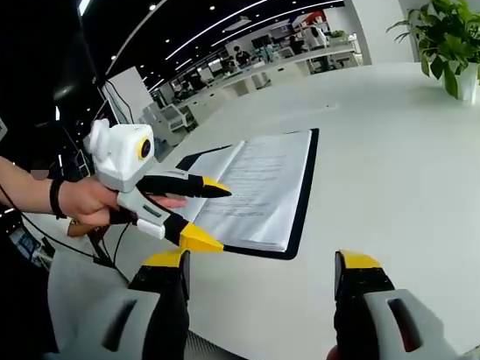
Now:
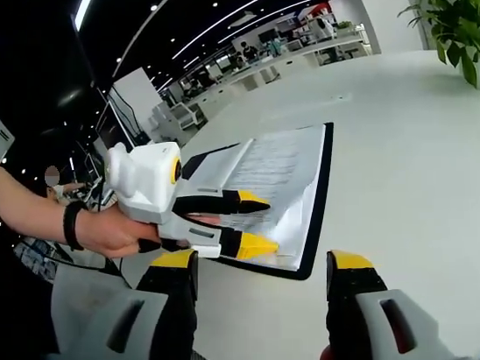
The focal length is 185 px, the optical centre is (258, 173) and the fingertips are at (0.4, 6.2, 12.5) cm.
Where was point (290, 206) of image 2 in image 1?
[278, 198]
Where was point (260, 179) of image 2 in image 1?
[251, 175]
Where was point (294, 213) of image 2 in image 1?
[282, 204]
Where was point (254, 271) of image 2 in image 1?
[245, 253]
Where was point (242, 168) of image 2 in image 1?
[235, 166]
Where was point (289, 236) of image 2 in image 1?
[277, 223]
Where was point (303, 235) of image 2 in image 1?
[290, 222]
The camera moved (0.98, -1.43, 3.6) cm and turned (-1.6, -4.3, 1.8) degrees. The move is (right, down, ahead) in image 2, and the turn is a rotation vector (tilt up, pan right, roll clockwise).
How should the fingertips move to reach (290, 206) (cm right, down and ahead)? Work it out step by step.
Match in image 1: (278, 198)
Lens distortion: small
Without the rotation = (278, 198) rotated by (1.6, 4.3, -1.8) degrees = (293, 192)
Disparity in y = 192 - 206 = -14 px
Pixels from centre = 192 - 173 = 19 px
Depth = (focal length * move down - pixels from centre * move ahead) / disparity = (185 * (-1.43) - 19 * 3.6) / (-14) = (-264.55 - 68.4) / (-14) = -332.95 / (-14) = 23.8 cm
Right of the camera = (x - centre x) * depth / focal length = (290 - 258) * 23.8 / 185 = 4.1 cm
Down from the camera = (y - centre y) * depth / focal length = (206 - 173) * 23.8 / 185 = 4.2 cm
From the fingertips = (right, down, depth) - fingertips = (4.1, 4.2, 23.8) - (0.4, 6.2, 12.5) = (3.7, -2.0, 11.3) cm
Between the fingers? no
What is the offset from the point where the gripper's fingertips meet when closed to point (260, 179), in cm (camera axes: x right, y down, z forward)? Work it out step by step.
Match in image 1: (251, 175)
Lens distortion: small
Without the rotation = (251, 175) rotated by (1.6, 4.3, -1.8) degrees = (265, 170)
Disparity in y = 170 - 179 = -9 px, too small to triangulate
Estimated depth ~ 32.0 cm
Right of the camera = (x - centre x) * depth / focal length = (260 - 258) * 32.0 / 185 = 0.3 cm
Down from the camera = (y - centre y) * depth / focal length = (179 - 173) * 32.0 / 185 = 1.0 cm
From the fingertips = (right, down, depth) - fingertips = (0.3, 1.0, 32.0) - (0.4, 6.2, 12.5) = (-0.1, -5.2, 19.5) cm
Between the fingers? no
